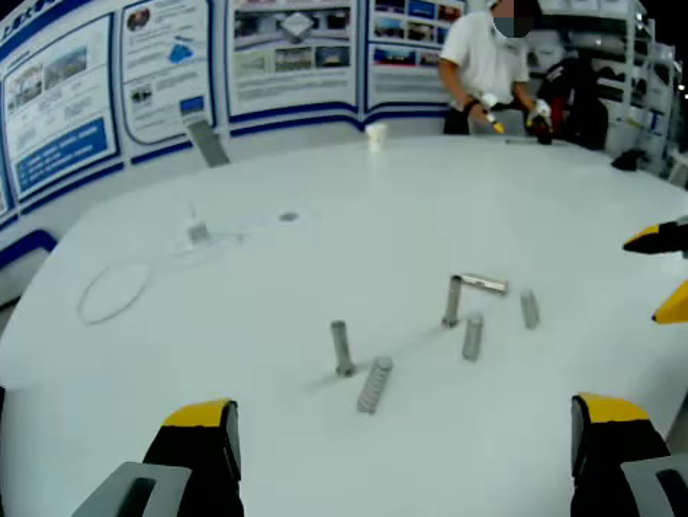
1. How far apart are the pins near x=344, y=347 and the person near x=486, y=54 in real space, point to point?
157.7 cm.
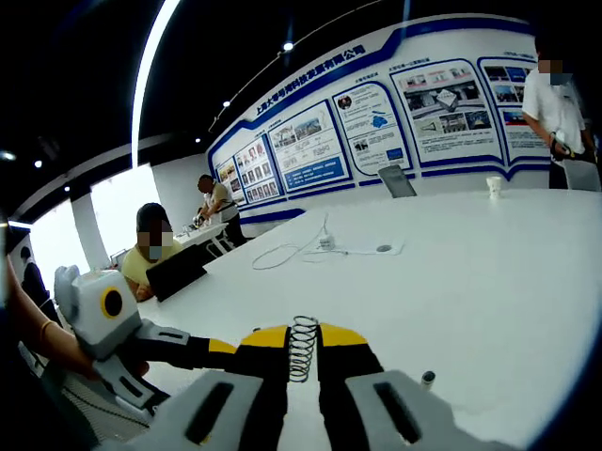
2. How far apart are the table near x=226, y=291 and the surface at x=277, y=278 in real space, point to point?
15.1 cm.
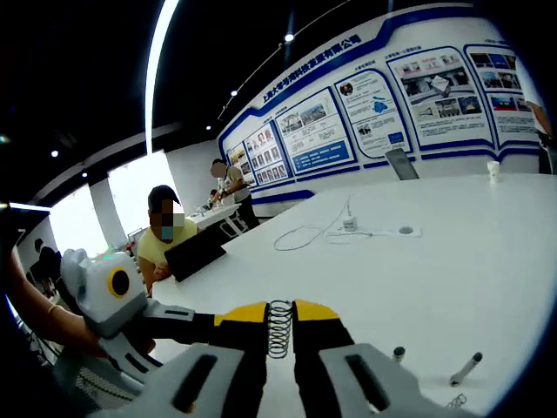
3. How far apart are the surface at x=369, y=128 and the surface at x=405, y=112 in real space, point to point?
50.8 cm.
